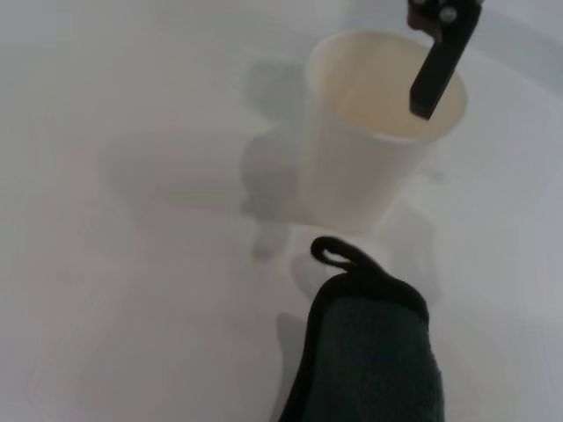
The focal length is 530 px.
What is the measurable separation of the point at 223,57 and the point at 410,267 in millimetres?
179

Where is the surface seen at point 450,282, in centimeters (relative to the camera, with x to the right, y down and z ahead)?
(8.8, 3.5, 27.0)

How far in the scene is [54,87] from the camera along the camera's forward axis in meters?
0.307

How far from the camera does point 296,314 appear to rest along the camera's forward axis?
24.7cm

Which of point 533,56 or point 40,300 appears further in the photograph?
point 533,56

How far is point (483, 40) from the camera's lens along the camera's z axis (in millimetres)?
403

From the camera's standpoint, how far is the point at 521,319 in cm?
26.4

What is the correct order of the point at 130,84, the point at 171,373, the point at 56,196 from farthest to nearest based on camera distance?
the point at 130,84 → the point at 56,196 → the point at 171,373

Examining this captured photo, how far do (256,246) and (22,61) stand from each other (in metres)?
0.180

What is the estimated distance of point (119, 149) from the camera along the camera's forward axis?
28.8cm

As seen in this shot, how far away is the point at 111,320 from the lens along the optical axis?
23.2cm

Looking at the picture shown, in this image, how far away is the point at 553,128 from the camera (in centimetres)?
35.5

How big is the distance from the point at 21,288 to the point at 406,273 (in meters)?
0.179

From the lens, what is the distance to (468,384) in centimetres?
24.0

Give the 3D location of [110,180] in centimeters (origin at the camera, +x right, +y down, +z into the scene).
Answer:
(-8.4, -1.7, 27.5)

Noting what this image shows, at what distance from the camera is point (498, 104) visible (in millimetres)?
361

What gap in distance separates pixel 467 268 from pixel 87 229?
0.190m

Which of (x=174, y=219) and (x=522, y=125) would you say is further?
(x=522, y=125)

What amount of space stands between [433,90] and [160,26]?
8.67 inches

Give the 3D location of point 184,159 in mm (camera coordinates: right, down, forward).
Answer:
(-50, -29, 291)

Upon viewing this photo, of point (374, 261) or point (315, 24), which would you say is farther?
point (315, 24)

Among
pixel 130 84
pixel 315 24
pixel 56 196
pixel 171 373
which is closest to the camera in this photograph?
pixel 171 373

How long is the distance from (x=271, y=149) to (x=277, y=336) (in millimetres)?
113
